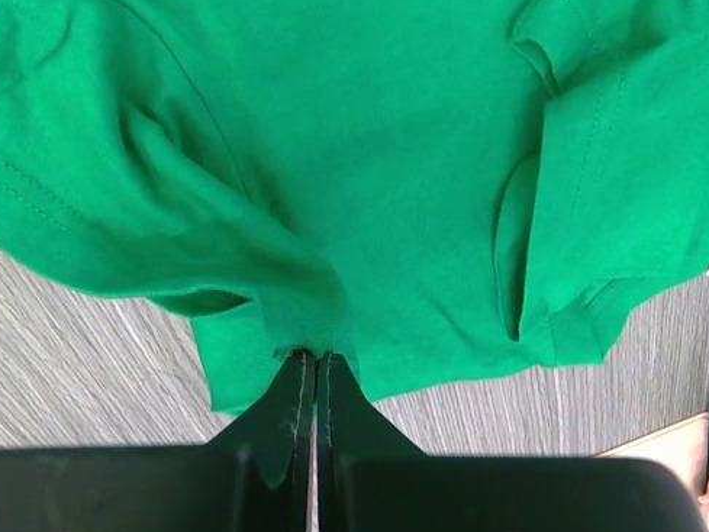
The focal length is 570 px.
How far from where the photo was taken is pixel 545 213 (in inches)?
7.99

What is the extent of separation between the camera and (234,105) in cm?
18.2

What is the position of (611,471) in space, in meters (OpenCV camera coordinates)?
(0.015, 0.012, 0.034)

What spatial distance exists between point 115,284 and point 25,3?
0.08 meters

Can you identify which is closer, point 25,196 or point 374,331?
point 25,196

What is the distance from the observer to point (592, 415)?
312mm

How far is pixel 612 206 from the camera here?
0.731 ft

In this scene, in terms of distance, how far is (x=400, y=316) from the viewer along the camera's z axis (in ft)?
0.77

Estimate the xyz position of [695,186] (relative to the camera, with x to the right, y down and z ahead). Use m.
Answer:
(0.135, -0.031, 0.232)

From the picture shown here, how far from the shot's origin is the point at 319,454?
0.265 ft

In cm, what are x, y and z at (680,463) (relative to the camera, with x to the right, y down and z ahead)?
(20.2, 12.2, 35.2)

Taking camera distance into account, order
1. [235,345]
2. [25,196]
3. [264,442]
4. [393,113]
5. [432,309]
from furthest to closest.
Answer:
[432,309] → [235,345] → [393,113] → [25,196] → [264,442]

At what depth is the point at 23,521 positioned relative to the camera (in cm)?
3.0

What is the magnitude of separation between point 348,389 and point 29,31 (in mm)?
133

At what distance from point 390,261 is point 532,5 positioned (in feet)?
0.33

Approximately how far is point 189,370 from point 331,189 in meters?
0.10

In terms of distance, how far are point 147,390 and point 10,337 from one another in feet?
0.18

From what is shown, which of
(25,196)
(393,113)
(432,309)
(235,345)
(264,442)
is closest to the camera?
(264,442)

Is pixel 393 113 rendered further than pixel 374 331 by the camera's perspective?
No

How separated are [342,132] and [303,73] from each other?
2.4 centimetres

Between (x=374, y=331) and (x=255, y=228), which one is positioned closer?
(x=255, y=228)

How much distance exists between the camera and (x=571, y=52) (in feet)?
0.64

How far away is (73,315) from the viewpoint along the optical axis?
0.20m
